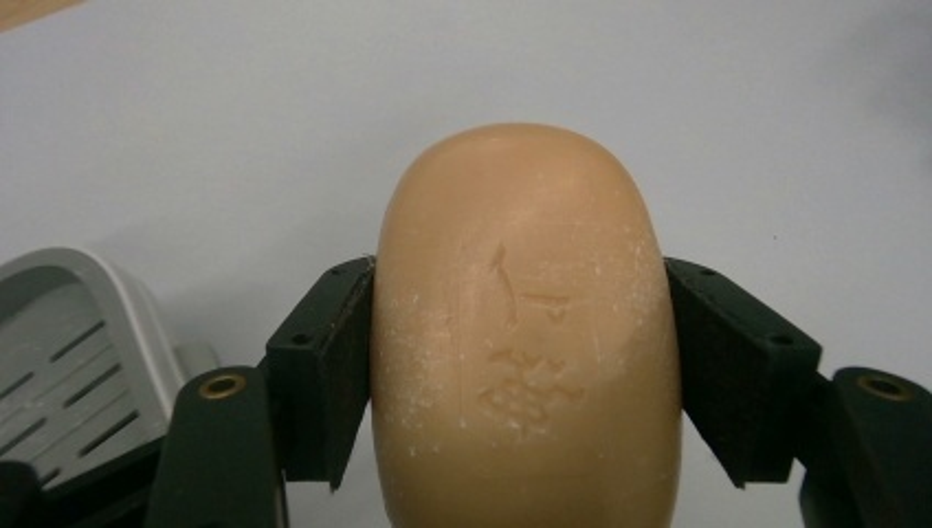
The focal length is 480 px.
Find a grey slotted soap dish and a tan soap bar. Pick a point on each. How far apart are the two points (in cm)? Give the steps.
Grey slotted soap dish: at (95, 372), depth ≈ 14.0 cm
Tan soap bar: at (526, 366), depth ≈ 6.9 cm
Difference in the image plane ≈ 12.0 cm
Depth difference = 14.0 - 6.9 = 7.1 cm
Straight-line distance = √(difference in the image plane² + depth difference²) = √(12.0² + 7.1²) = 13.9 cm
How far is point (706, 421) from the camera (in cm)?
7.8
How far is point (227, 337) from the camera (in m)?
0.184
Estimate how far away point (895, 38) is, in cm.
26.9
